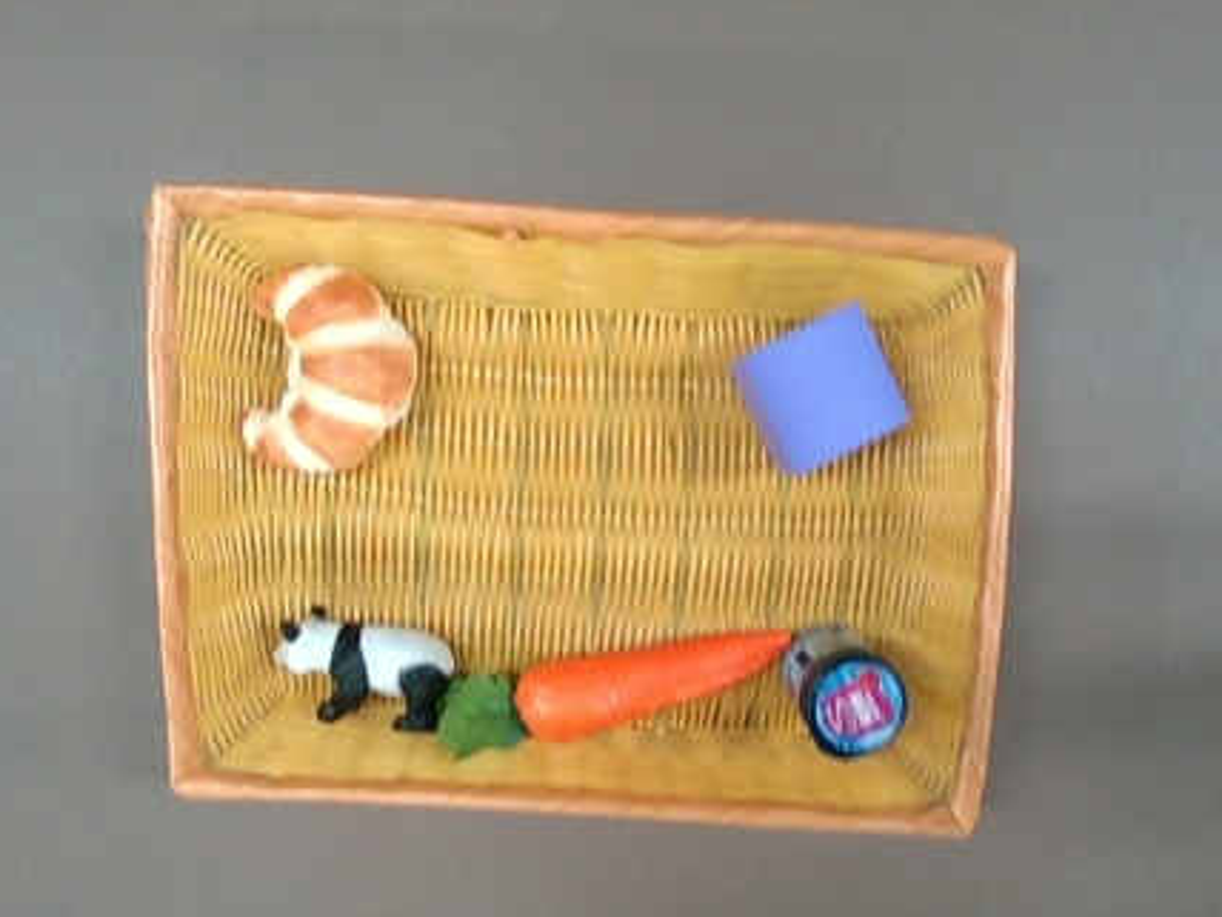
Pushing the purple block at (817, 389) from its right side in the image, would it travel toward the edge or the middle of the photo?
the middle
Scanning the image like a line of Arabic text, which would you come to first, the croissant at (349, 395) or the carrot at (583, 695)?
the carrot
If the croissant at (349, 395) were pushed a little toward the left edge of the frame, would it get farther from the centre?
yes
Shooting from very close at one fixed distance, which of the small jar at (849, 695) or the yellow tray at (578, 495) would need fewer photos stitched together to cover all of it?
the small jar
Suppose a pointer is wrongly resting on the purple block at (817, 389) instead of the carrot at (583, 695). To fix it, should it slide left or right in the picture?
left
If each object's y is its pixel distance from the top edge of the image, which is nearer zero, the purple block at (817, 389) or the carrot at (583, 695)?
the purple block
